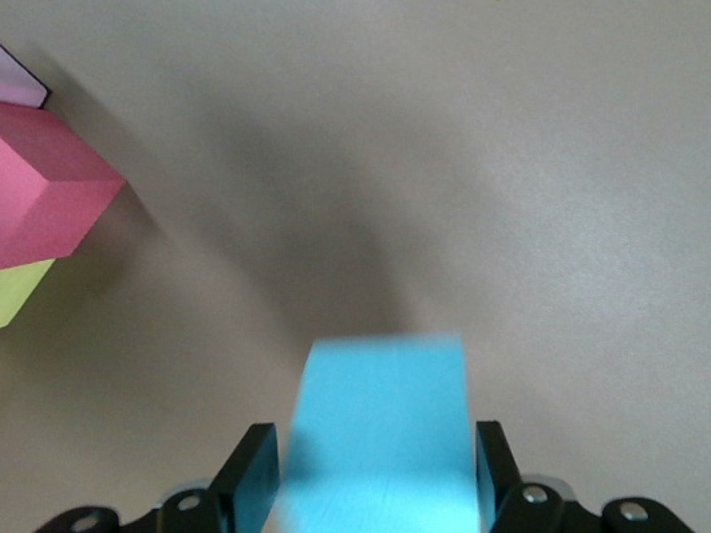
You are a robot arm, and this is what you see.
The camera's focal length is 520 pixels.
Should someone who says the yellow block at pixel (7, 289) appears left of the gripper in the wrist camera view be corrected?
no
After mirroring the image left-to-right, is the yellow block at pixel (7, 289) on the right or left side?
right
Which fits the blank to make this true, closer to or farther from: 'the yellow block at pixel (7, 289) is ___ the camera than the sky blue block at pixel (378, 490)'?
farther from
